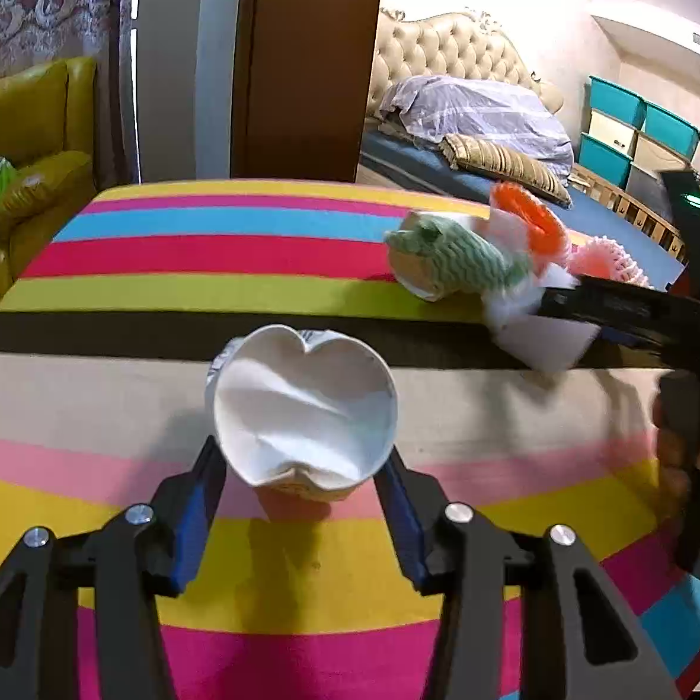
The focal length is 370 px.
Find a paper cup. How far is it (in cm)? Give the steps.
Location: (301, 407)
Opposite edges: (206, 395), (395, 428)
Size in the image = √((395 − 206)² + (428 − 395)²) = 192 px
Actual size ≈ 5.4 cm
Distance from the camera = focal length × actual size ÷ size in the image = 370 × 5.4 ÷ 192 = 10.4 cm
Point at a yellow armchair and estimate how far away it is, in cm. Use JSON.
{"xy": [32, 118], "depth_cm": 83.4}
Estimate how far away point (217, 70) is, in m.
1.07
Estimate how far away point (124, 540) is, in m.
0.07
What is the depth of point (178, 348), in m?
0.20
